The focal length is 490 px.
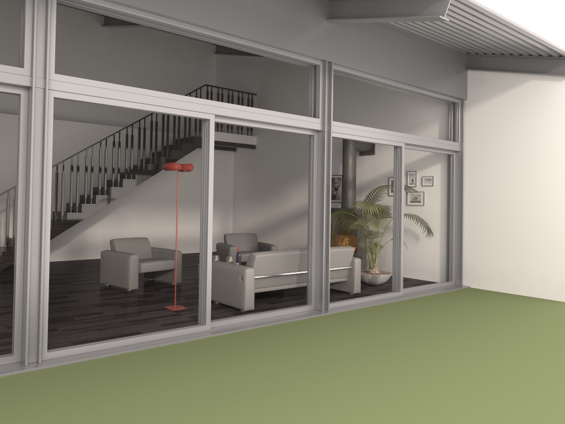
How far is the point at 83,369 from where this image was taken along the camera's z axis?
150 inches

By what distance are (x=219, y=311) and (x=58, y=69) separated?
8.20m

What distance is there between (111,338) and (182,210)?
25.3 feet

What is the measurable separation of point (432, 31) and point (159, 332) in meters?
5.35

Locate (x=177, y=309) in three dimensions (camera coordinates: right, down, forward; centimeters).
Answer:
(-128, 141, 594)

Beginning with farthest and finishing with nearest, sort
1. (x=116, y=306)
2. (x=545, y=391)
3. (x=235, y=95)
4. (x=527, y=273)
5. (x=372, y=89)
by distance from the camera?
(x=235, y=95) → (x=372, y=89) → (x=527, y=273) → (x=116, y=306) → (x=545, y=391)

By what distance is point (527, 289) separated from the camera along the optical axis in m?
7.27

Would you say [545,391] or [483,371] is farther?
[483,371]

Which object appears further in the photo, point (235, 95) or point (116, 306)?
point (235, 95)

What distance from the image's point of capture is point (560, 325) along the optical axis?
551 centimetres

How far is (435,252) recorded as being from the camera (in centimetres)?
846

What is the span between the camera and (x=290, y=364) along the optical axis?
4.03 metres

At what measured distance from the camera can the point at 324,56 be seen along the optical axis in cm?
595

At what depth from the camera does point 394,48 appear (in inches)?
269

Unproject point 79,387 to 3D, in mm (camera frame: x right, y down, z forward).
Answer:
(-1431, 1374, 3450)

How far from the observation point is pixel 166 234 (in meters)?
12.0

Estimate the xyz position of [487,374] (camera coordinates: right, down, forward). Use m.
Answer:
(1.62, 1.43, 3.87)

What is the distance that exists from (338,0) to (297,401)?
4.56 m

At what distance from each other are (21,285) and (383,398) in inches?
115

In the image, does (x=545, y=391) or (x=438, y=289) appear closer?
(x=545, y=391)

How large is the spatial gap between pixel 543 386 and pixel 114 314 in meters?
4.37

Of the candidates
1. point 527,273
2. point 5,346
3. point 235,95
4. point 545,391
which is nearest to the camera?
point 545,391

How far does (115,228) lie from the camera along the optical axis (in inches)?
440
